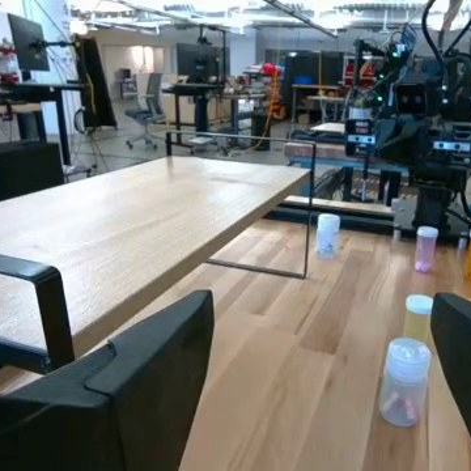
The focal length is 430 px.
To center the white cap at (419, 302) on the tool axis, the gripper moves 10.5 cm right and 13.3 cm down.
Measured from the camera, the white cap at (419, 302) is 38.9 cm away.
